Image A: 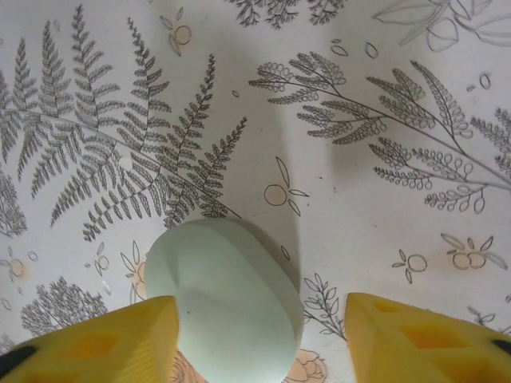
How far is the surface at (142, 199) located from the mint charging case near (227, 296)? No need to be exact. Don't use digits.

Sixty-three millimetres.

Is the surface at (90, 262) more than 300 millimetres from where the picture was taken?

Nope.

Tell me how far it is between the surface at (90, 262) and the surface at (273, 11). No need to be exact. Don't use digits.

One hundred thirty-three millimetres.

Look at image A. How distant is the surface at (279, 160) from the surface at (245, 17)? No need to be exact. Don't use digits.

Fifty-five millimetres.

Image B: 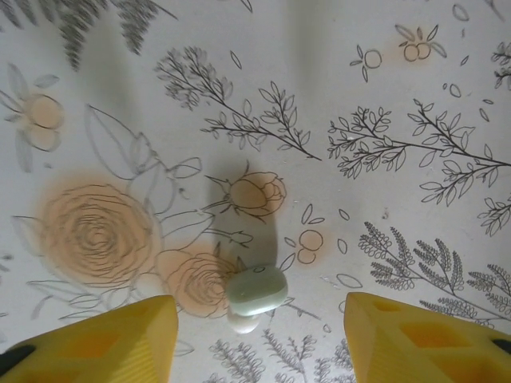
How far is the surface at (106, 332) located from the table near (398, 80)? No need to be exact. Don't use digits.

One hundred eleven millimetres.

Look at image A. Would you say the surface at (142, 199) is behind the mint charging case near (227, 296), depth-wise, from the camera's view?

Yep.

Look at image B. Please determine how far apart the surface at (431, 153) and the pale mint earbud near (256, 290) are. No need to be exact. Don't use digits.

Seventy-seven millimetres.

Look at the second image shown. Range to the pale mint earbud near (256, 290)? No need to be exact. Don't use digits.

One hundred six millimetres.

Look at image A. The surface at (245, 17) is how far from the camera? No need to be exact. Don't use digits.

One hundred fifteen millimetres.

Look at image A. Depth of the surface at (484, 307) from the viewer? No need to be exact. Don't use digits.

Ninety-five millimetres.

